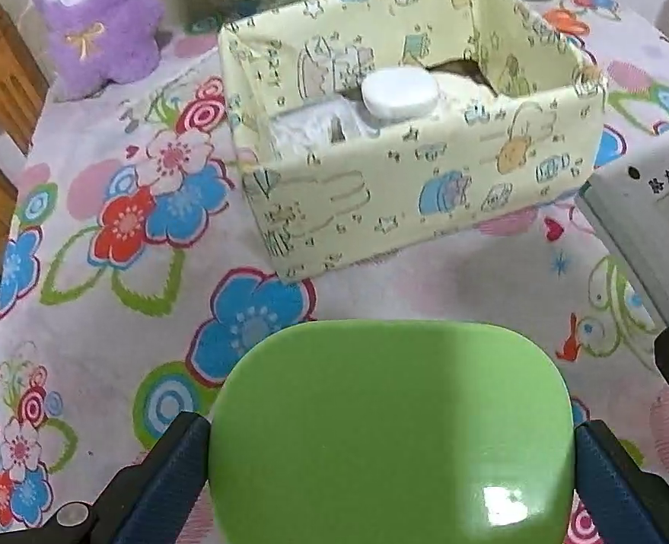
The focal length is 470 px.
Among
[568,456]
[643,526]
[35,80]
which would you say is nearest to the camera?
[643,526]

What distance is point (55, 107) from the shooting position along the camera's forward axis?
0.446m

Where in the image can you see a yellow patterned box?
[406, 123]

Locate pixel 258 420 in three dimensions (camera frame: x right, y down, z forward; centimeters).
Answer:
(-1.9, 3.6, 10.9)

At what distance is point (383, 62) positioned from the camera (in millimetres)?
324

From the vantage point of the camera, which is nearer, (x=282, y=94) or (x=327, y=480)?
(x=327, y=480)

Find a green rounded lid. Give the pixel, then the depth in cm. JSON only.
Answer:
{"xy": [391, 461], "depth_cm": 10.1}

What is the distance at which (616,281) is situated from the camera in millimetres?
250

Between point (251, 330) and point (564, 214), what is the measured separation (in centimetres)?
21.2

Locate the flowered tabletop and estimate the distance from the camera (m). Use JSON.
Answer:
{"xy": [422, 282], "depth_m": 0.269}

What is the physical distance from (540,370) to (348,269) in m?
0.181

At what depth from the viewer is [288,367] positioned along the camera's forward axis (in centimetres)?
11.3

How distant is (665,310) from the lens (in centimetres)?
10.3

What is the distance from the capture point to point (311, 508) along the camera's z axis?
3.92 inches

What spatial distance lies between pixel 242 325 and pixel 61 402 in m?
0.137

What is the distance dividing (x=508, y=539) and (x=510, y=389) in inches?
1.45

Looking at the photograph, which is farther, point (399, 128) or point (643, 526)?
point (399, 128)

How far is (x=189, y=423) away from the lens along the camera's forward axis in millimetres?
107

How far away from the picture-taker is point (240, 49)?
0.282 meters

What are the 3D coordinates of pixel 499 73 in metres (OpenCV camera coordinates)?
(0.117, -0.147, 0.305)
